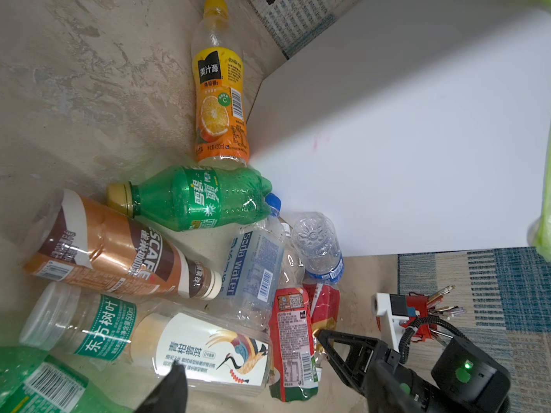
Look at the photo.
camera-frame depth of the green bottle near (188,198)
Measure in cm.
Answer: The green bottle near (188,198) sits about 23.9 cm away.
